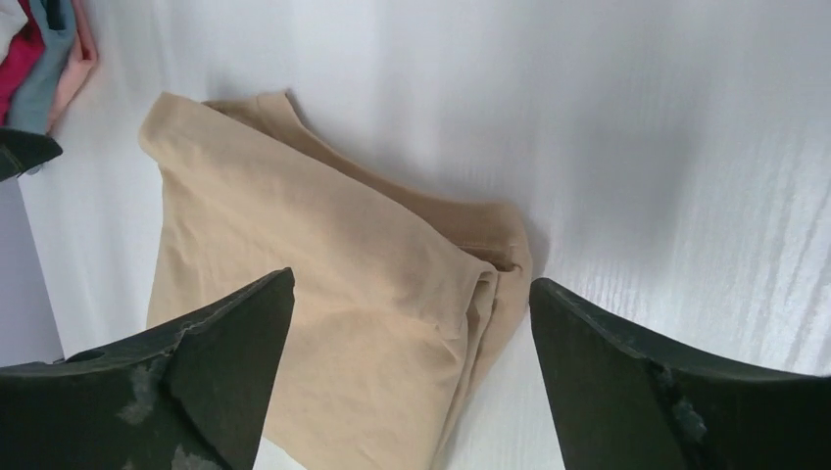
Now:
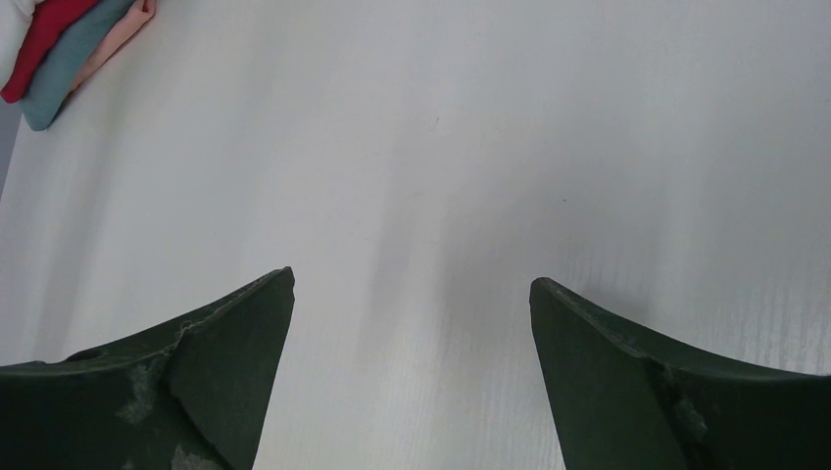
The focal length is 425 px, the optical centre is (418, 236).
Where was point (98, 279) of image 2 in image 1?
hidden
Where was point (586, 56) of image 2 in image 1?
[616, 277]
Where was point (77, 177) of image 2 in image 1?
[95, 231]
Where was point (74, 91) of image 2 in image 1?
[50, 131]
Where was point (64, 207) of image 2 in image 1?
[95, 257]
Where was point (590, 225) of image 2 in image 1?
hidden
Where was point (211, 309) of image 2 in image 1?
on the gripper
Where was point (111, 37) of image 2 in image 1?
[62, 89]
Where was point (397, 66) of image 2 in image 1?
hidden
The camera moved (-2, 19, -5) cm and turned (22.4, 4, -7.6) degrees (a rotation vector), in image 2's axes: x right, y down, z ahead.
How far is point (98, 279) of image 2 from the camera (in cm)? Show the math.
Match in image 1: hidden, so can't triangulate
Depth by eye ≈ 42.2 cm
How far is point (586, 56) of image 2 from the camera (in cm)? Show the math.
Match in image 1: (616, 277)
Lens distortion: small
With the camera's turn undone = (616, 277) rotated by (-22.4, -4, 7.6) degrees = (585, 485)
Shift in y = 485 − 56 = 429 px
Pixels from centre = 485 − 236 = 249 px
Depth = (focal length × move down − pixels from centre × move ahead) ÷ shift = (425 × 19 − 249 × (-5)) ÷ 429 = (8075 − (-1245)) ÷ 429 = 9320 ÷ 429 = 21.7 cm
